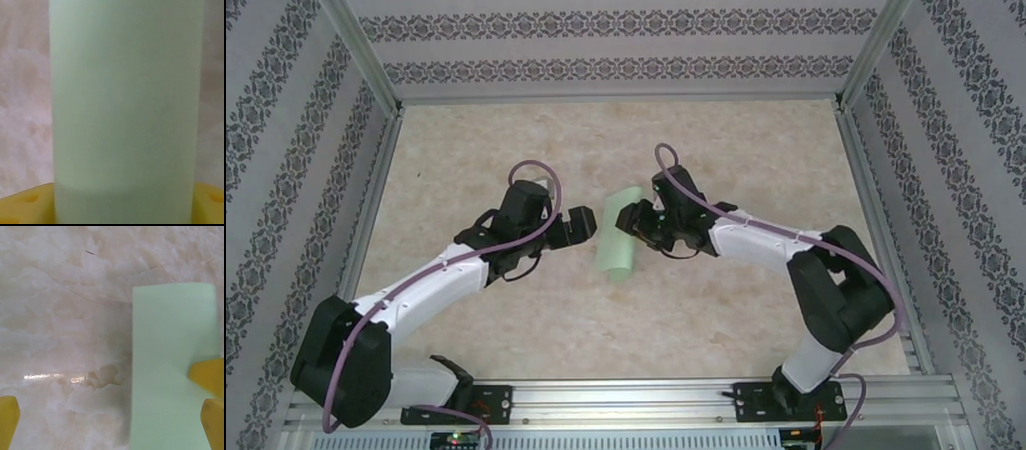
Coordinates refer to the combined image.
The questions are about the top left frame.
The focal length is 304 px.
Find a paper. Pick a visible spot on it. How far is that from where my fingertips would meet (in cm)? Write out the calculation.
Where the fingertips would meet: pixel (125, 197), depth ~ 9.3 cm
Paper: pixel (127, 48), depth ~ 6.6 cm
Ahead = object depth - fingertip depth = 6.6 - 9.3 = -2.7 cm
Right of the fingertips ~ 0.0 cm
Down from the fingertips ~ -4.3 cm
Straight-line distance = sqrt(ahead**2 + right**2 + down**2) = sqrt((-2.7)**2 + 0.0**2 + (-4.3)**2) = 5.1 cm
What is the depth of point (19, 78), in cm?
28.5
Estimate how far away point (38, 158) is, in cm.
28.5
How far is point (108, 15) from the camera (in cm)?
6.5
